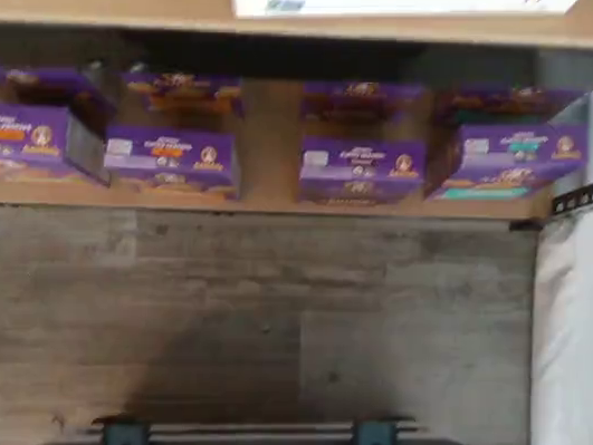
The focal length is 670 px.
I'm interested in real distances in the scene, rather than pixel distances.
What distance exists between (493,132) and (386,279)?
0.326 meters

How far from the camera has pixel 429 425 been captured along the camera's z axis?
983 millimetres

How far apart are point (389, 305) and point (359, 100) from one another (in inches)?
12.65

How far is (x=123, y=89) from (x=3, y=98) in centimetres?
15.1

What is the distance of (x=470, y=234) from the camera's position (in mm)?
1018

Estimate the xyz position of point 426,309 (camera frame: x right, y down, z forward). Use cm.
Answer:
(19.4, 13.0, 100.3)

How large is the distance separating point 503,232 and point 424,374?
9.61 inches

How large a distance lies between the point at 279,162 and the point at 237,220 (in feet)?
0.408

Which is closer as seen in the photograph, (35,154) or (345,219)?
(35,154)

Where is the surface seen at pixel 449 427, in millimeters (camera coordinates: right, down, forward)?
(225, 302, 983)

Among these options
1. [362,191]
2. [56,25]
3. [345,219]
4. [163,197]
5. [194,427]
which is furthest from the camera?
[345,219]

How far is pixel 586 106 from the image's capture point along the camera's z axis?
3.309 feet

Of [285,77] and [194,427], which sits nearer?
[285,77]

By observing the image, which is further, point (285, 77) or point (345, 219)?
point (345, 219)

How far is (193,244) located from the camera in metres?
1.004

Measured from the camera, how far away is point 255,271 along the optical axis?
1.002 m

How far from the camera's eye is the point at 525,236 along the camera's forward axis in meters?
1.019

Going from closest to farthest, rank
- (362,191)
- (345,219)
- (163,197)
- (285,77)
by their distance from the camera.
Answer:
(285,77)
(362,191)
(163,197)
(345,219)

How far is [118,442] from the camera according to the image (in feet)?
2.042

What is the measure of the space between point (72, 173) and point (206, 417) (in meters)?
0.401

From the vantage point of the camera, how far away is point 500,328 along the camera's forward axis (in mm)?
1002

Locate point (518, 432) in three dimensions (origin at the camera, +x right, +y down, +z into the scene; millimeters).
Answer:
(327, 309, 985)

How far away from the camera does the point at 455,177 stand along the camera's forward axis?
803 millimetres
